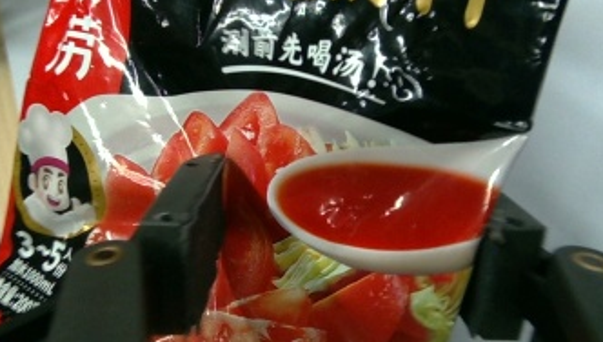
* **the spot at pixel [398, 164] to the spot at pixel [431, 270] straight line (metres):** 0.02
* **range to the spot at pixel [431, 270] (metres):** 0.08
* **camera range to the spot at pixel [422, 257] (metres):** 0.08
